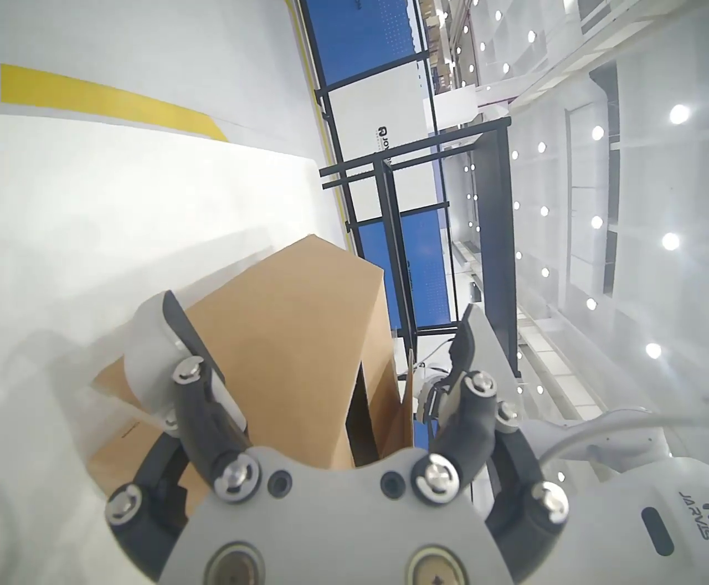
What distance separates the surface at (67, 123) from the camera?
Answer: The distance from the camera to the surface at (67, 123) is 0.16 m.
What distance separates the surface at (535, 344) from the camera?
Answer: The distance from the camera to the surface at (535, 344) is 4.95 m.
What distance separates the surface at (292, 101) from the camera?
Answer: The distance from the camera to the surface at (292, 101) is 2.15 m.
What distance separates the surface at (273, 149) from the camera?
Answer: The distance from the camera to the surface at (273, 149) is 1.76 m.
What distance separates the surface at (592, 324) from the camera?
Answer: The distance from the camera to the surface at (592, 324) is 4.40 m.
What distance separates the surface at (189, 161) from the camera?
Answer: The distance from the camera to the surface at (189, 161) is 0.26 m.
